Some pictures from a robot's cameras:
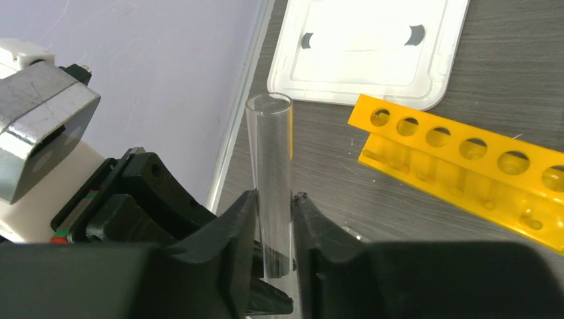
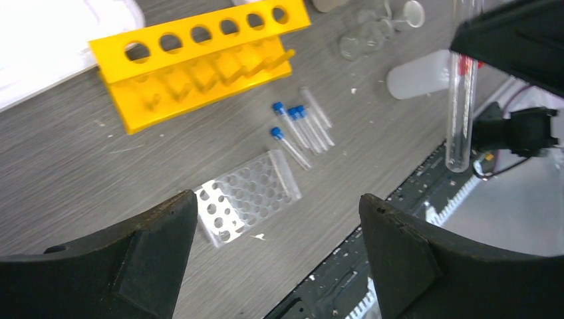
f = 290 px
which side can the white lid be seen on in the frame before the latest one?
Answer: Right
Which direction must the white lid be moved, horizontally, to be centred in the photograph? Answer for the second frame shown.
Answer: Right
